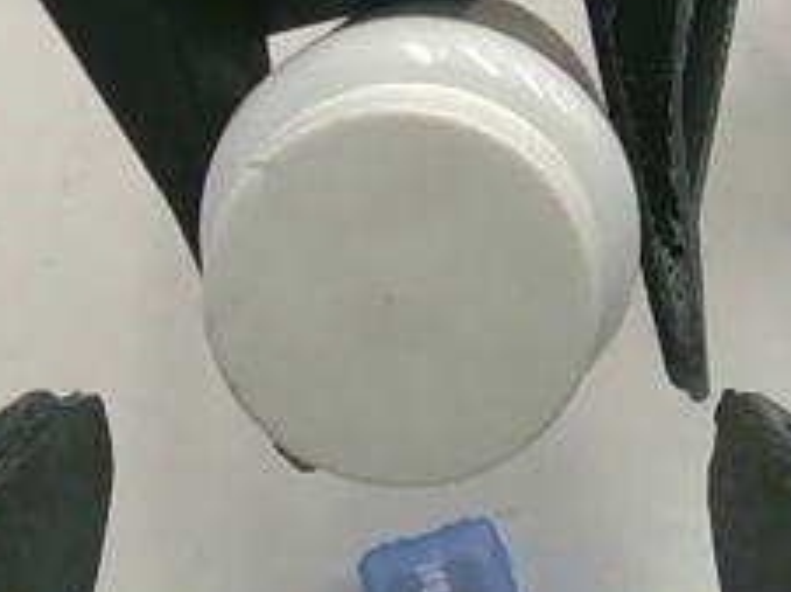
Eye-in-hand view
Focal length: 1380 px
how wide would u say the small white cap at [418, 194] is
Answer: About 4.6 cm across.
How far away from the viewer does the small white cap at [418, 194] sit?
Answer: Estimated at 12.8 cm.
